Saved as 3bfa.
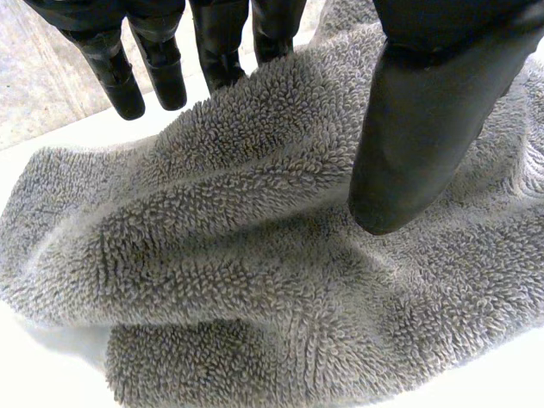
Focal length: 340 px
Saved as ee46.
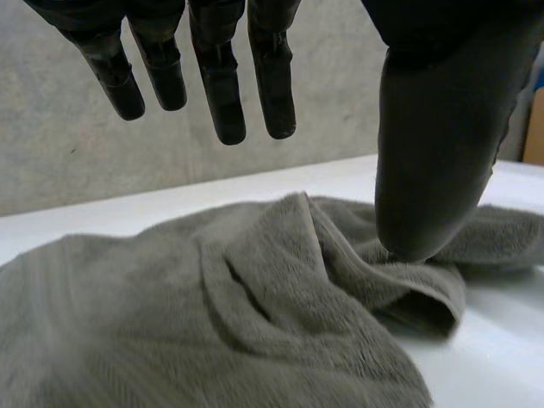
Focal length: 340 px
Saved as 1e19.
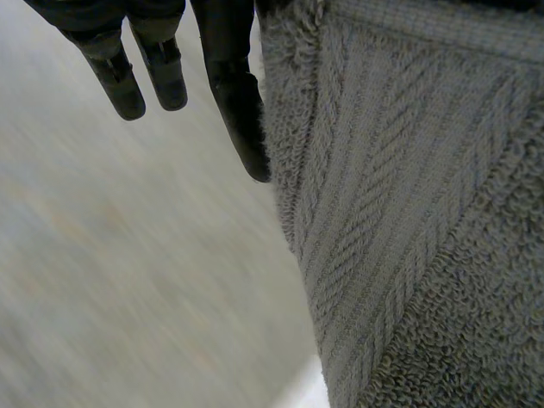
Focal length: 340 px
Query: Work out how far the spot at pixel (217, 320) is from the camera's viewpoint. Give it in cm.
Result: about 53.7 cm
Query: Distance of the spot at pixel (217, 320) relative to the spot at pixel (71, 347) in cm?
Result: about 21.2 cm
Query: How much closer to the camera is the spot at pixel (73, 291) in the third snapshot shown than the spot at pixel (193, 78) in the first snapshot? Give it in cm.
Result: 22.6 cm
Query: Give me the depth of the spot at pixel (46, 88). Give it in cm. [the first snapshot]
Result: about 57.8 cm
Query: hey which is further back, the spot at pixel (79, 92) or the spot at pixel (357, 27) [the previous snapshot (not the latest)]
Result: the spot at pixel (357, 27)
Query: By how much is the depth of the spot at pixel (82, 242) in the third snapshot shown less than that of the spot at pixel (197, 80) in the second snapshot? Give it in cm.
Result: 18.0 cm
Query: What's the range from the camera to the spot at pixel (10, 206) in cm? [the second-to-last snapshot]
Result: about 59.8 cm
